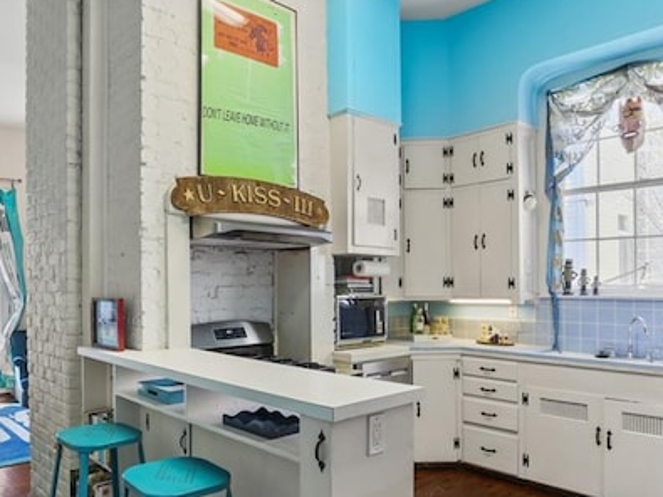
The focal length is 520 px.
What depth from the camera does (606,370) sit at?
345 cm

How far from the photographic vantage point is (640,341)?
150 inches

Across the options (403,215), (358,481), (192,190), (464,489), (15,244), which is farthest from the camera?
(15,244)

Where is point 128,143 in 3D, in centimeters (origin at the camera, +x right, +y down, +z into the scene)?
(-113, -58, 281)

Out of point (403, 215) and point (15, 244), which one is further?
point (15, 244)

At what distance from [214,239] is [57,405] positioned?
1.40 m

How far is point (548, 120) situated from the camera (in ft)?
14.6

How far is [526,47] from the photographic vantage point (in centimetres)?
427

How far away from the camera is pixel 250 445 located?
192cm

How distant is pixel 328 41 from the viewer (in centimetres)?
393

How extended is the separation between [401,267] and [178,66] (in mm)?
2439

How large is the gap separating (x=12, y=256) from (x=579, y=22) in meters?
6.09

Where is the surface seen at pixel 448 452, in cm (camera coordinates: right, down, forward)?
(86, 153, 398)

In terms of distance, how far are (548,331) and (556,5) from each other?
236 centimetres

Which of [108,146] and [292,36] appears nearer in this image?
[108,146]

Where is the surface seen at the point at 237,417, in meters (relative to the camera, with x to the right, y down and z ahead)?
(-0.37, 0.65, 1.95)

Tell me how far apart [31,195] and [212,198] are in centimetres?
151

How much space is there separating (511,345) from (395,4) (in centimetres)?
276

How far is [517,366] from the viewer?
379 cm

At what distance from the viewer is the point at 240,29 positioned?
10.9 feet

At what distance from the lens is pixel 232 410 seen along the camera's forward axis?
7.13 ft

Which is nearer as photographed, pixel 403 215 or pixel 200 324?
pixel 200 324

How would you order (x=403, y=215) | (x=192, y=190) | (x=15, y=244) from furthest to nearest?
(x=15, y=244) > (x=403, y=215) > (x=192, y=190)
